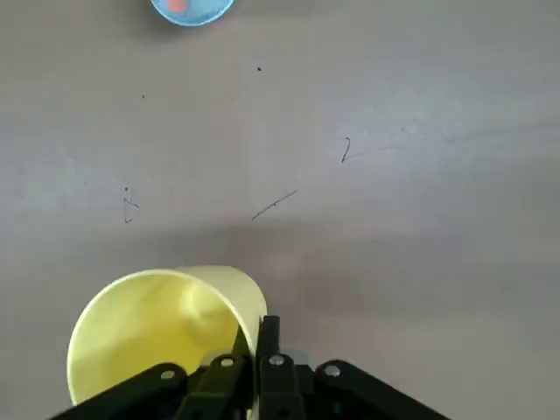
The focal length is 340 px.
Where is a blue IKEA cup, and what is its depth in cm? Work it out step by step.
Location: (181, 12)
Endpoints: (159, 13), (224, 13)
Size in pixels = 224 - 159 = 65 px
Actual size ≈ 5.2 cm
Depth = focal length * actual size / size in pixels = 340 * 5.2 / 65 = 27.2 cm
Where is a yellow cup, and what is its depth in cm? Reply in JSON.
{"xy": [181, 315], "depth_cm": 20.2}
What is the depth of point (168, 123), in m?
0.289
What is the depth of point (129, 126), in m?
0.294
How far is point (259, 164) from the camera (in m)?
0.282
